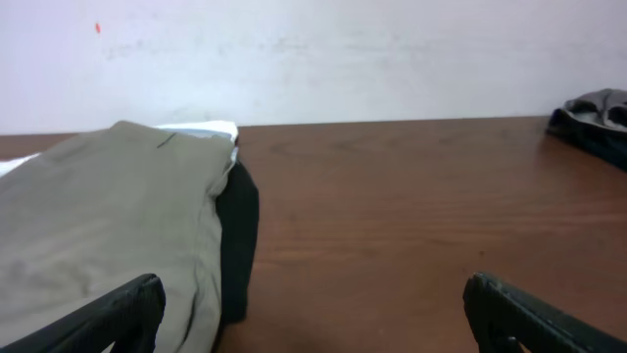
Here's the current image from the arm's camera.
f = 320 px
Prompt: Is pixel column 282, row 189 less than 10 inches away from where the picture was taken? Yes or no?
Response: No.

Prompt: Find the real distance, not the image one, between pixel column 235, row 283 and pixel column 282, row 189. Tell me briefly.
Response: roughly 6.5 inches

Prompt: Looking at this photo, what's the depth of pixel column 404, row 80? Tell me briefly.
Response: About 24.2 inches from the camera.

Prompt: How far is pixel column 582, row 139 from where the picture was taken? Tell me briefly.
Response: Somewhere near 22.4 inches.

